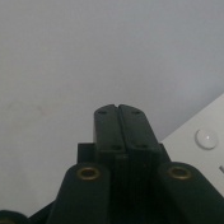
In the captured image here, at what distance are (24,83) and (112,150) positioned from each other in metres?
0.163

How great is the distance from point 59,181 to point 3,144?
0.050 meters

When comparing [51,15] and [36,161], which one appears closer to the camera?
[36,161]

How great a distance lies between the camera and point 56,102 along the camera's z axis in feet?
0.714

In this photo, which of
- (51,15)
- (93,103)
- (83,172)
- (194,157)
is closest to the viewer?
(83,172)

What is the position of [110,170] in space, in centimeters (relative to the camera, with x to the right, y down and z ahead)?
(-0.1, 1.6, 7.7)

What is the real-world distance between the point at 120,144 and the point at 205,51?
7.97 inches

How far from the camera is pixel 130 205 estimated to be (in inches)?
3.11

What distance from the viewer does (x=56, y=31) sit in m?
0.244

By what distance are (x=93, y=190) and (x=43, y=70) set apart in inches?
7.04

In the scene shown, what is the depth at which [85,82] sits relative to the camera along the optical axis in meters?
0.228

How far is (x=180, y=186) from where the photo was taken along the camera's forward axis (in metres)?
0.068

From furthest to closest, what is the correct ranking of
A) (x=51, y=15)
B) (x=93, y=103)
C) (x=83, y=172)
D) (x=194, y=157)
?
(x=51, y=15)
(x=93, y=103)
(x=194, y=157)
(x=83, y=172)

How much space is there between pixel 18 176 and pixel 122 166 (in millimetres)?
137

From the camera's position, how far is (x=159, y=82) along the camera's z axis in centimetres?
23.7

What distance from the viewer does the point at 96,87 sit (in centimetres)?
22.7

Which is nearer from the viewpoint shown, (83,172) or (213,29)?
(83,172)

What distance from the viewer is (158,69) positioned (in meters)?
0.242

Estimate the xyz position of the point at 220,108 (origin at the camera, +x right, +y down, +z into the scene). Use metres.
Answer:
(0.075, -0.002, 0.199)

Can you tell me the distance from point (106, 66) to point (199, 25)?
0.330ft

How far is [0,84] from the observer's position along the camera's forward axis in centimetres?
21.7

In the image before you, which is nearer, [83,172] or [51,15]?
[83,172]

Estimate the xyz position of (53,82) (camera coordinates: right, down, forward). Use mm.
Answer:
(-48, -25, 224)
